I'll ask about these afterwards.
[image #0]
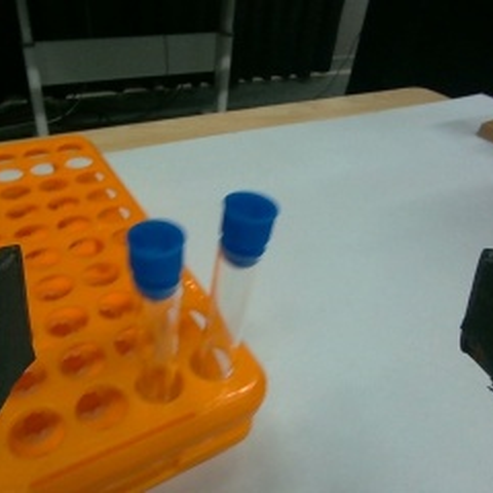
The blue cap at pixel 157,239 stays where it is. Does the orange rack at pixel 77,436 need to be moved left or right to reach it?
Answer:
right
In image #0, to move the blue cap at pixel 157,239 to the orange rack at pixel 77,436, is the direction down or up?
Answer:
down
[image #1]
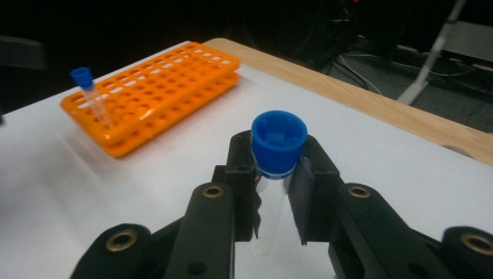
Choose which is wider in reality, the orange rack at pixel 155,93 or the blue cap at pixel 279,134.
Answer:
orange rack
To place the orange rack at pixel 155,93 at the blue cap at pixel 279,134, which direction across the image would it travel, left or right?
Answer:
right
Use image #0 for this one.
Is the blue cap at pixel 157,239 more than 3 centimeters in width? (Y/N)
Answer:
N
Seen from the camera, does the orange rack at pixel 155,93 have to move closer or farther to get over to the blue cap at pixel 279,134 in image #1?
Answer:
closer
